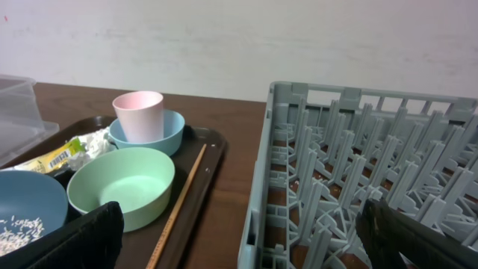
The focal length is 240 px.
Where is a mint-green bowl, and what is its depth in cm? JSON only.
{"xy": [127, 178], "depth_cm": 33.9}
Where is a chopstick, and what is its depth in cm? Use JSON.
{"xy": [166, 231], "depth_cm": 27.4}
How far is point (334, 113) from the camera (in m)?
0.426
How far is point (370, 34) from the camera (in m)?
0.499
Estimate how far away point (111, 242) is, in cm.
8.8
